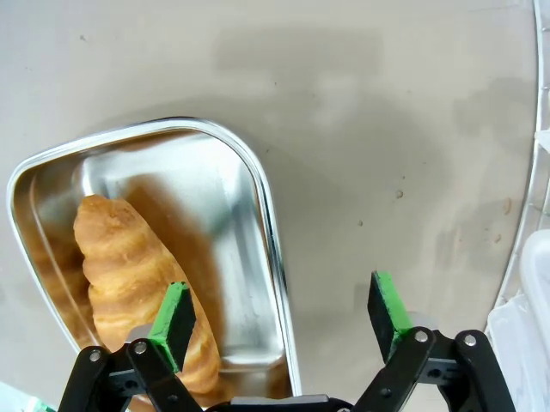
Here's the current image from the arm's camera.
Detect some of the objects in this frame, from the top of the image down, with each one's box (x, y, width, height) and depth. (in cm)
silver metal tray: [8, 118, 293, 279]; 16.3 cm
golden brown croissant: [74, 195, 146, 200]; 13.6 cm
white plastic container: [520, 230, 30, 127]; 11.1 cm

